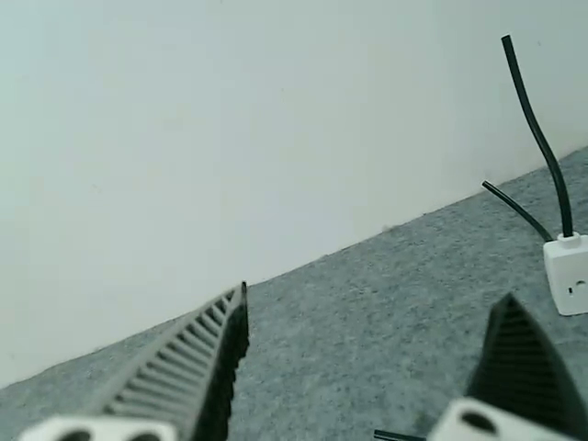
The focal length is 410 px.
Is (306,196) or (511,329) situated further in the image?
(306,196)

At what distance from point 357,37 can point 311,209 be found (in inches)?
7.20

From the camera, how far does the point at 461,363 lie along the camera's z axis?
0.904 ft

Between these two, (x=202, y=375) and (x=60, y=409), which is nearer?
(x=202, y=375)

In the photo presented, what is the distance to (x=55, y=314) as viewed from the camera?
1.602ft

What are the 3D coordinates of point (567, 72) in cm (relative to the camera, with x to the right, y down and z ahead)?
(28.9, -15.6, 43.4)

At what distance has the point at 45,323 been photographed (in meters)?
0.49

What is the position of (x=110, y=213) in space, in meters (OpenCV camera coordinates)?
(-0.198, -0.008, 0.454)

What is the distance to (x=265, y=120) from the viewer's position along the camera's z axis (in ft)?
1.42

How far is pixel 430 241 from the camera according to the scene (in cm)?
42.1

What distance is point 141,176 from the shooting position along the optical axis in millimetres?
443

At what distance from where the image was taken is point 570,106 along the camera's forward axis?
445 mm

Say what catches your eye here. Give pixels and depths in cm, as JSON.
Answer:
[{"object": "plain pale wall", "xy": [230, 119], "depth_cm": 42.9}]

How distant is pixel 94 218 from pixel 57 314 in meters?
0.13

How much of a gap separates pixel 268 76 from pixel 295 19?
5.8cm

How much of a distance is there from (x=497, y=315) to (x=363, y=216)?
1.213ft

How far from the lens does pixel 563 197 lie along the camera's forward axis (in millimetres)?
249
